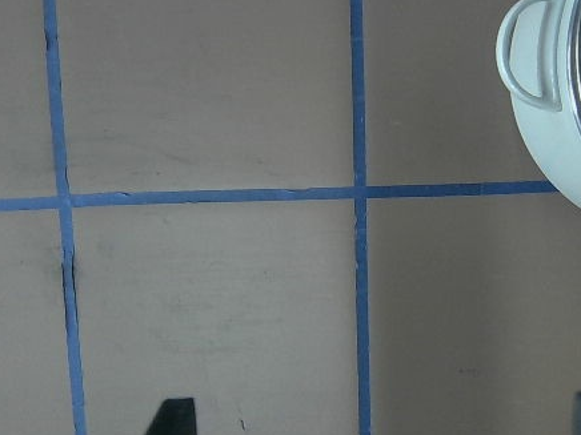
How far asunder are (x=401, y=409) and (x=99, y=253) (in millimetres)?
282

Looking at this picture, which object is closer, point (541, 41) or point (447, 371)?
point (541, 41)

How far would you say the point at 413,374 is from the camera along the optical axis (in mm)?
515

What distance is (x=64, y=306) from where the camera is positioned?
529 millimetres

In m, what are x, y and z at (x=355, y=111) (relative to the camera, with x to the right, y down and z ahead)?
(0.051, -0.085, 0.484)

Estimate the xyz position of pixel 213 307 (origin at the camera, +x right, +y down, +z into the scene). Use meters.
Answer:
(-0.063, 0.074, 0.519)

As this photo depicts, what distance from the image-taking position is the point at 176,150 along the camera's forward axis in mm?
500

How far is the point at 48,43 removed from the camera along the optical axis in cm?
49.5

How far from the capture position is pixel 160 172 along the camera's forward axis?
50.4cm

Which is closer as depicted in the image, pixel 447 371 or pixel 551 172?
pixel 551 172

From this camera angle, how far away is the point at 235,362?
20.66 inches

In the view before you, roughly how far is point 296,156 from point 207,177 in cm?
7.4

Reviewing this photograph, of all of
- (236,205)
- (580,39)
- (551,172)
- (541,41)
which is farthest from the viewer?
(236,205)

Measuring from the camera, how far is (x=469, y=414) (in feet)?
1.696

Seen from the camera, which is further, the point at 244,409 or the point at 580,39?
the point at 244,409

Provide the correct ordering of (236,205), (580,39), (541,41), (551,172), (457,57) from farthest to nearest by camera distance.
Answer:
1. (236,205)
2. (457,57)
3. (551,172)
4. (541,41)
5. (580,39)

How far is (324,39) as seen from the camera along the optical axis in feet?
1.566

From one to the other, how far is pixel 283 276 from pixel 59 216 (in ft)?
0.618

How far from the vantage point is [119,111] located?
19.64 inches

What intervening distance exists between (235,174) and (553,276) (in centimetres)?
27.2

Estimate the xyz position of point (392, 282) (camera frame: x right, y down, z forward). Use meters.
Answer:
(0.084, 0.053, 0.504)

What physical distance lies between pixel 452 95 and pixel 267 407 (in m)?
0.300

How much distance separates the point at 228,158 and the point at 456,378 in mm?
262
